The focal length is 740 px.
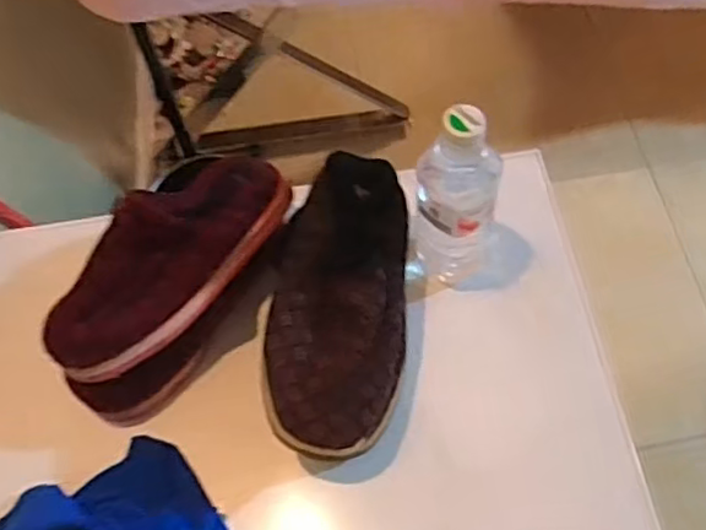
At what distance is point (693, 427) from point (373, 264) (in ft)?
3.210

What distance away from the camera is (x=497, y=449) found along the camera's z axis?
2.153ft

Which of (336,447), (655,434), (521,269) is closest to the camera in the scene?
(336,447)

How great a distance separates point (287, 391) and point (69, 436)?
9.29 inches

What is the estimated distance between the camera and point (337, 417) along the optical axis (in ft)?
1.939

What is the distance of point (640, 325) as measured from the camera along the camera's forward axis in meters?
1.414

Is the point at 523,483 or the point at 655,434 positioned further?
the point at 655,434

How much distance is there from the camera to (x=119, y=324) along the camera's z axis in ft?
2.077

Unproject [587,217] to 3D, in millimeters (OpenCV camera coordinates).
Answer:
(493, -98, 1507)

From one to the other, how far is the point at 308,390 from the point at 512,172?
13.87 inches

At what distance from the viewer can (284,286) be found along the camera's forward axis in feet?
2.092

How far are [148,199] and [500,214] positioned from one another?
0.345 metres

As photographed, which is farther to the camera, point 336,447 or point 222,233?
point 222,233

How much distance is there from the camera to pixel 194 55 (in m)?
1.807

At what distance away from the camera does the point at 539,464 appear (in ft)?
2.103

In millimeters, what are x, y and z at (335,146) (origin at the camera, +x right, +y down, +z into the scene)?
(-37, -283, 1785)

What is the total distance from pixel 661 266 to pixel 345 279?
0.995m

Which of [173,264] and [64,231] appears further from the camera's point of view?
[64,231]

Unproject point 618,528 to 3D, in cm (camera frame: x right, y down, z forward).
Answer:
(22.2, 21.9, 60.3)

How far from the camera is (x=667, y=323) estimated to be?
4.516ft

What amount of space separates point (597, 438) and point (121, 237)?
44.1 centimetres

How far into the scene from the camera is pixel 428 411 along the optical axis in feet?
2.226

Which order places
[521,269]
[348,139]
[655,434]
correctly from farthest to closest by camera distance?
[348,139], [655,434], [521,269]
